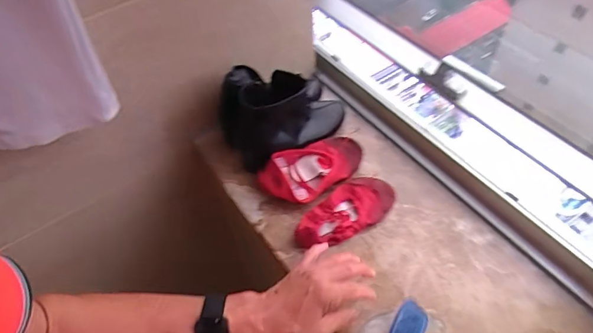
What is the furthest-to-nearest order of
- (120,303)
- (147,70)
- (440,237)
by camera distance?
(440,237) → (147,70) → (120,303)

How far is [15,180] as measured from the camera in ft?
1.785

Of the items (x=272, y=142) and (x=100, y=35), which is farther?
(x=272, y=142)

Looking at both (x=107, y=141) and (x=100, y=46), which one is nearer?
(x=100, y=46)

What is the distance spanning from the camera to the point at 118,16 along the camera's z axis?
1.477 ft

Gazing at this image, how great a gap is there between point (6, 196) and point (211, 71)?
32.3cm

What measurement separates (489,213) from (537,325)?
161 millimetres

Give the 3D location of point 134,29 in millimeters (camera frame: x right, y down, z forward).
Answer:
(-182, -154, 463)

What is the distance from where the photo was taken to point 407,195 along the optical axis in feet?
2.043

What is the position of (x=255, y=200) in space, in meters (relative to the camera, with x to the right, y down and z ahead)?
(-0.062, 0.051, 0.624)

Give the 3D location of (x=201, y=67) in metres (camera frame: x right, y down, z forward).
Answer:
(-0.135, -0.142, 0.588)

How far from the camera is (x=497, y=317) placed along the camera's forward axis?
1.692 feet

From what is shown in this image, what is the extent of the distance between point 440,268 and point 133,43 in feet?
1.584

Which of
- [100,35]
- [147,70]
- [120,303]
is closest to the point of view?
[120,303]

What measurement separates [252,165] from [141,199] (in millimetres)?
204

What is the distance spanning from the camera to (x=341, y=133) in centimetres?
69.3

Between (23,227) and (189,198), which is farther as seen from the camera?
(189,198)

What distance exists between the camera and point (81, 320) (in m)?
0.404

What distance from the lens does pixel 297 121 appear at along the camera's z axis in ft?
2.025

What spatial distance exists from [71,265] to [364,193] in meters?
0.483

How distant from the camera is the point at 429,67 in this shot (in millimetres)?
693

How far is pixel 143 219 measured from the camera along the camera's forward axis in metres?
0.709

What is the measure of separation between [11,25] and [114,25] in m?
0.106
